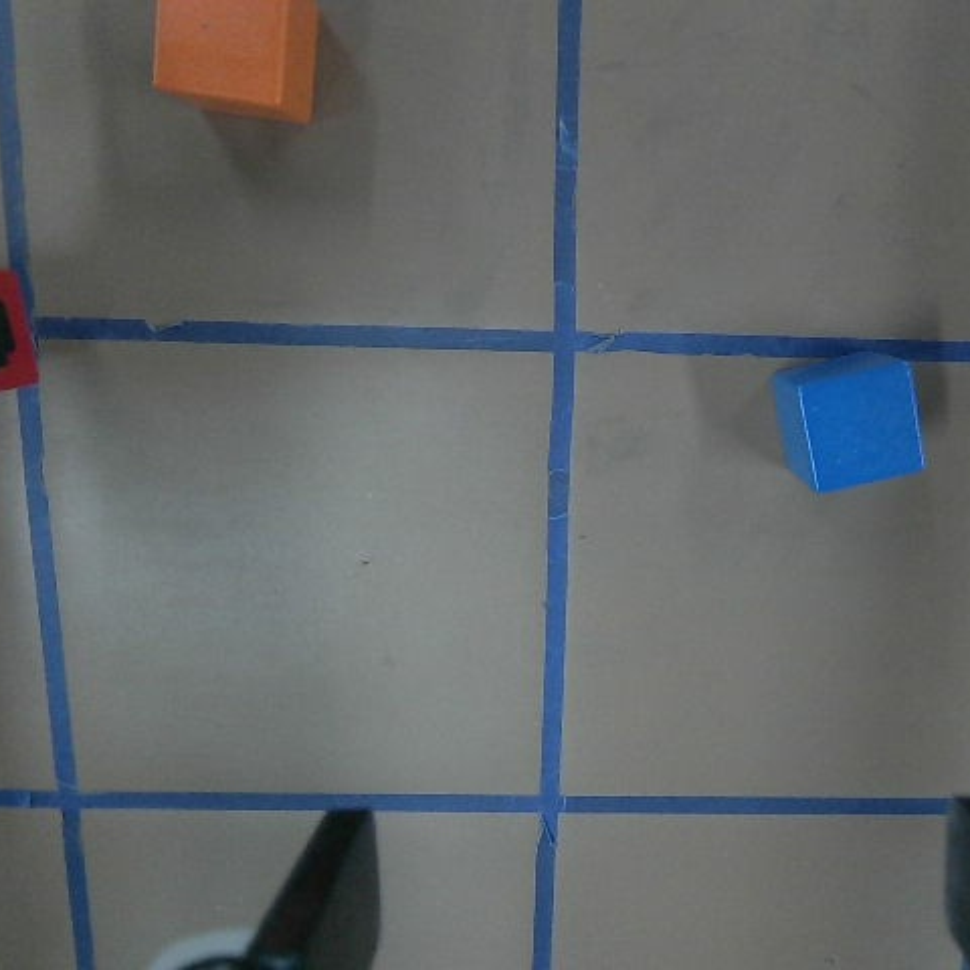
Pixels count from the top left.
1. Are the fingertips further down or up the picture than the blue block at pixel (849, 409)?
The fingertips are further down in the picture.
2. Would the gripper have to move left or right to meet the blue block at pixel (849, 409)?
Right, I think.
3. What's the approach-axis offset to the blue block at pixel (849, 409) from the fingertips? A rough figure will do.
10 in from the fingertips.
